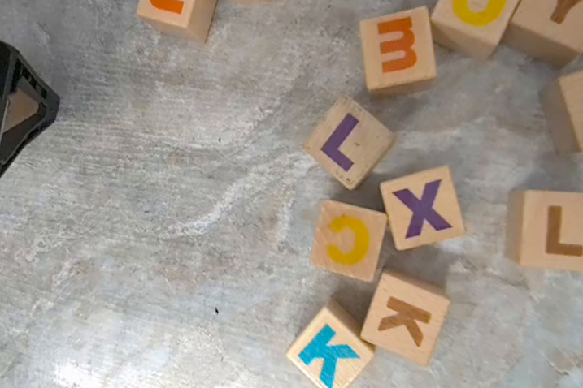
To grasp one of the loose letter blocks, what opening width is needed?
Approximately 30 millimeters
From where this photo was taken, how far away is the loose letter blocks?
Approximately 240 millimeters
